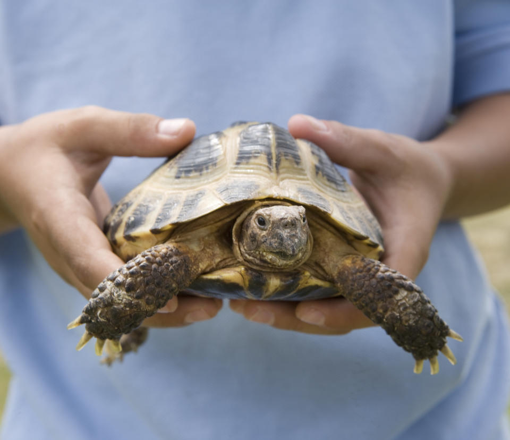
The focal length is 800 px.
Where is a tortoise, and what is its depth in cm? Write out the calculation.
Location: (254, 242)
Edges: (105, 223), (459, 337)
Apparent size = √((459 - 105)² + (337 - 223)²) = 372 px
Real size ≈ 16.2 cm
Depth = focal length × real size / apparent size = 800 × 16.2 / 372 = 34.8 cm
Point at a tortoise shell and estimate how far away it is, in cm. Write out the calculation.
Location: (238, 182)
Edges: (113, 207), (345, 179)
Apparent size = √((345 - 113)² + (207 - 179)²) = 234 px
Real size ≈ 10.4 cm
Depth = focal length × real size / apparent size = 800 × 10.4 / 234 = 35.6 cm
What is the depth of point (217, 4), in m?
0.426
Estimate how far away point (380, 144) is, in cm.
38.1
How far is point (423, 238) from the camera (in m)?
0.377
